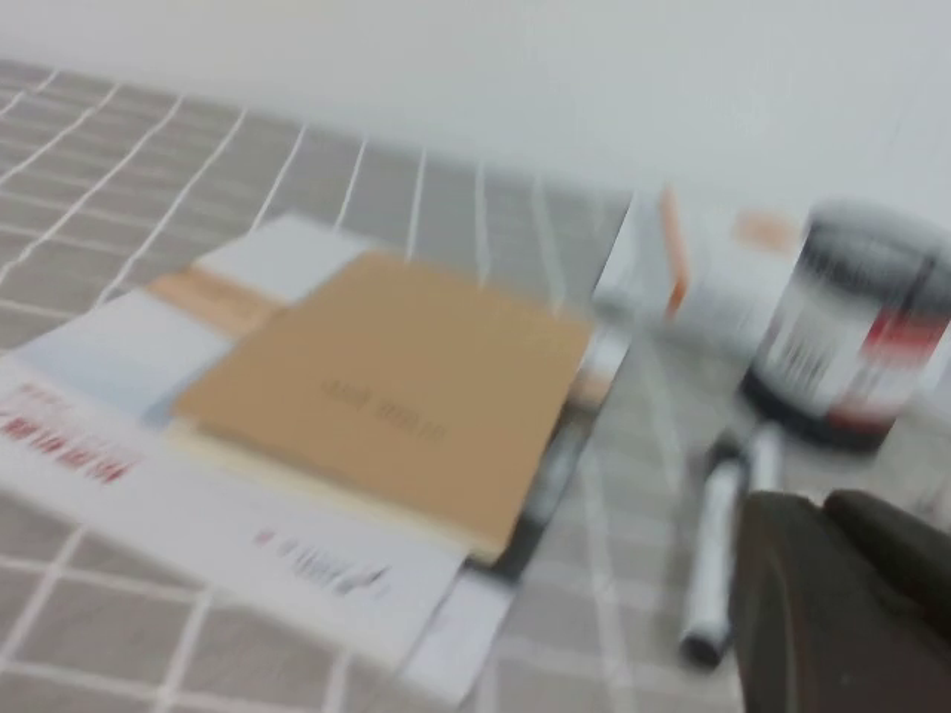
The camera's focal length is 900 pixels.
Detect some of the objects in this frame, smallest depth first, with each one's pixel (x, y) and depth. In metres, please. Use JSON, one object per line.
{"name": "white marker pen", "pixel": [706, 633], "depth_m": 0.329}
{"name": "brown notebook", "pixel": [433, 394], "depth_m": 0.419}
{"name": "white orange box", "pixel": [711, 268], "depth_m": 0.631}

